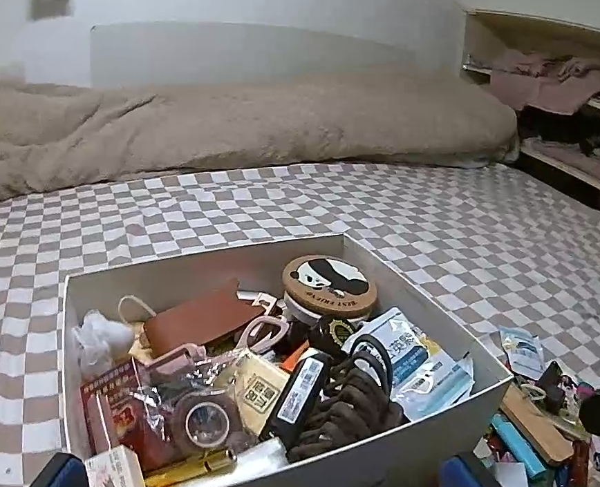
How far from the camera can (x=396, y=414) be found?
0.262 m

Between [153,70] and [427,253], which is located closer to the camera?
[427,253]

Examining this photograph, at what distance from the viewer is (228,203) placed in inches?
33.43

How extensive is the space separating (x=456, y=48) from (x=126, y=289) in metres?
1.719

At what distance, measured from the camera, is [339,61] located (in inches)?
55.36

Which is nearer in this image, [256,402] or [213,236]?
[256,402]

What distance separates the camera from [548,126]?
4.667 ft

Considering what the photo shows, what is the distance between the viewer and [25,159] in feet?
2.704

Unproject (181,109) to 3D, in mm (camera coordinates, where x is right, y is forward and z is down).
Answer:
(-296, 1045, -361)

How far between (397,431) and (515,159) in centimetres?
145.7

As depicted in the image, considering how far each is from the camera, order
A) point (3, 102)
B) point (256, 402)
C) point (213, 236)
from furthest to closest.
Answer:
point (3, 102) > point (213, 236) > point (256, 402)

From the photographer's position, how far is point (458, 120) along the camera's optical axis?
1.277 m

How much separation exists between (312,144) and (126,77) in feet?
1.927

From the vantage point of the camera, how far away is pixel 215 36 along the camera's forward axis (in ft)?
3.934

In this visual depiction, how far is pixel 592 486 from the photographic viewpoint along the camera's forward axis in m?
0.288

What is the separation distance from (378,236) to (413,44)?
1.112 m

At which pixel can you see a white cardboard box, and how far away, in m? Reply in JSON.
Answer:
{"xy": [431, 436], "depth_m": 0.253}

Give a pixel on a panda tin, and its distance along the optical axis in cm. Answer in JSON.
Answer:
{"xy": [329, 285], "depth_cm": 41.9}

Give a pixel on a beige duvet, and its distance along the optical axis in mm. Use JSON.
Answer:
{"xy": [196, 132], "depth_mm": 1020}

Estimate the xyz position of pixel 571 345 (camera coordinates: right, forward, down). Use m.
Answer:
(0.401, 0.519, 0.125)
